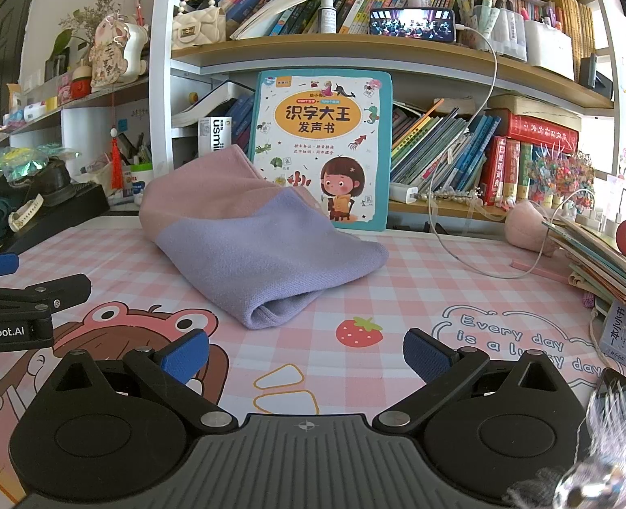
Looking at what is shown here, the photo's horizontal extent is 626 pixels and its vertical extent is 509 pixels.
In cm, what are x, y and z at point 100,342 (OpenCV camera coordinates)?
(-18.1, 7.5, 20.4)

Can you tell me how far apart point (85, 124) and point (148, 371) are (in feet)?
3.178

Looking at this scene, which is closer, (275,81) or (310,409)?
(310,409)

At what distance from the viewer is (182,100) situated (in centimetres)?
56.6

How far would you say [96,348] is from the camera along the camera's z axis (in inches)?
7.76

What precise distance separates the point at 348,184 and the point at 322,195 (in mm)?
46

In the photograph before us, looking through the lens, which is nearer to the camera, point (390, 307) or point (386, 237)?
point (390, 307)

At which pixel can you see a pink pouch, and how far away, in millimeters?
(526,228), 410 millimeters

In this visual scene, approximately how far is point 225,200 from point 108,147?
69.0 cm

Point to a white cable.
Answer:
(460, 260)

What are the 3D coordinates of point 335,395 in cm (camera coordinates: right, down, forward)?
(1.5, 9.0, 17.9)

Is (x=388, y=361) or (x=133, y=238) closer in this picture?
(x=388, y=361)

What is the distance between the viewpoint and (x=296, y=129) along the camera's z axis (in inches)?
19.33

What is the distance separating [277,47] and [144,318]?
0.490 meters

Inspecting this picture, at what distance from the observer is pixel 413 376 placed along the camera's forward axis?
0.193 m

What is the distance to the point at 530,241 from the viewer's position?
0.405m

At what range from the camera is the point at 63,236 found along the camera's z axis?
448 mm

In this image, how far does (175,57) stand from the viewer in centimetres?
45.1

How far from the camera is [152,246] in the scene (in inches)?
15.92
